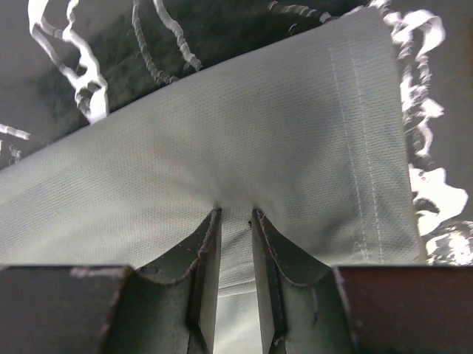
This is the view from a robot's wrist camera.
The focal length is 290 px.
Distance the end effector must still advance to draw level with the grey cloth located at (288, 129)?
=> 1.8 cm ahead.
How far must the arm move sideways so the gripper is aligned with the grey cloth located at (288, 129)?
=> Looks like 2.3 cm right.
